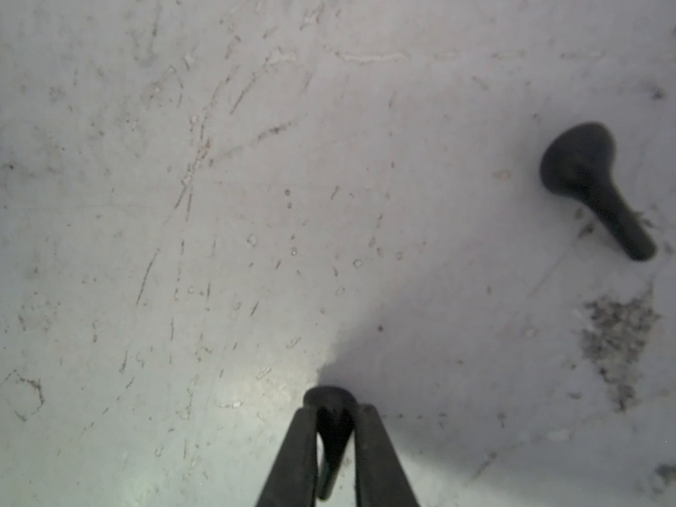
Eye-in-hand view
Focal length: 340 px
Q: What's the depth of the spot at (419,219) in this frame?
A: 95 mm, roughly.
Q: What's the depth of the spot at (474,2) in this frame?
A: 84 mm, roughly.
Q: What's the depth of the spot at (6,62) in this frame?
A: 125 mm, roughly.
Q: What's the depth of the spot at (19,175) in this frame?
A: 131 mm, roughly.
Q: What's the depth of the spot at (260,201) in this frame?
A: 106 mm, roughly.
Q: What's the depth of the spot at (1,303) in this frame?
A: 143 mm, roughly.
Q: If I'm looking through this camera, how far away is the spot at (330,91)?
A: 96 mm from the camera.
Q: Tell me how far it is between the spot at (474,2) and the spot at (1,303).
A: It comes to 203 mm.
